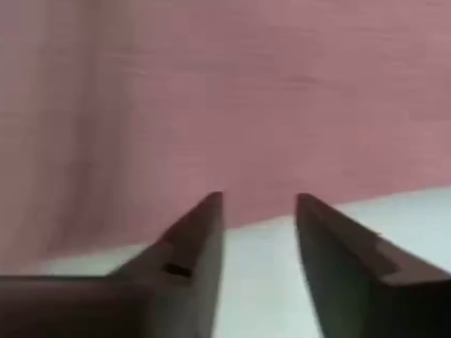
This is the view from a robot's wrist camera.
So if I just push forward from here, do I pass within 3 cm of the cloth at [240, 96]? yes
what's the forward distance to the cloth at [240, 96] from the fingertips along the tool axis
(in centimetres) 9.2 cm
